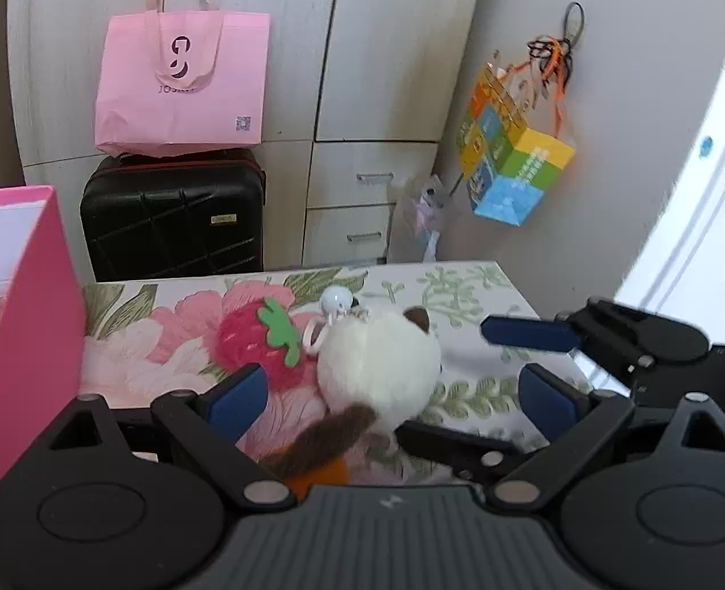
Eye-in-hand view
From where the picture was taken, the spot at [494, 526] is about 5.1 centimetres away.
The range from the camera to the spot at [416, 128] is 99.6 centimetres.
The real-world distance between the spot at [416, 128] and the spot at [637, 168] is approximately 59.9 centimetres.
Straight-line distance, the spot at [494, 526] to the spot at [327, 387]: 17.9 centimetres.
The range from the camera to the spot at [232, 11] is 61.2 centimetres.
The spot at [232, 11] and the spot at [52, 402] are 70.9 centimetres apart.
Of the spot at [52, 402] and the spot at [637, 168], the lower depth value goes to the spot at [52, 402].
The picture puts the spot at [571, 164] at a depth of 64.4 centimetres.
